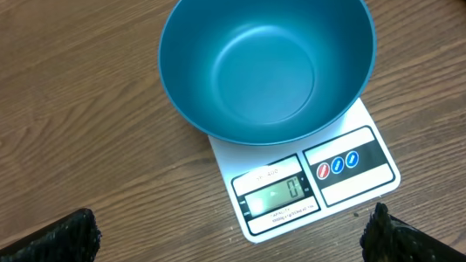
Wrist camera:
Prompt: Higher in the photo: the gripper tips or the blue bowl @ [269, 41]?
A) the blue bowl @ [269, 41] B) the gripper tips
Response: A)

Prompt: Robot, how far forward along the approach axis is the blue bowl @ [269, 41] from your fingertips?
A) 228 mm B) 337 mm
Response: A)

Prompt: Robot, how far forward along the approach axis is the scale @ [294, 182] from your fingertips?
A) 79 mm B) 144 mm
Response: B)

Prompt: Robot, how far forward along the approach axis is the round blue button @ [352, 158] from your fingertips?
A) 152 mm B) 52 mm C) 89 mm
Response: A)

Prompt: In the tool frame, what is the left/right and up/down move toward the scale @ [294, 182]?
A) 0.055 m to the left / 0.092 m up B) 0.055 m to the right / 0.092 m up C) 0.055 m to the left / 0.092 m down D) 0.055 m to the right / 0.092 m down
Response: D)

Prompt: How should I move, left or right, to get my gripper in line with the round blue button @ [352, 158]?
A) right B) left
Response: A)

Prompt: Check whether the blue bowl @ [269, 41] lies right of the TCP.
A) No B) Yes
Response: B)

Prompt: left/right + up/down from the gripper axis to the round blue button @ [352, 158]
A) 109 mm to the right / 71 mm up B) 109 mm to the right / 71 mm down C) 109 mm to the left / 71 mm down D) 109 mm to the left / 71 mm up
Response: B)

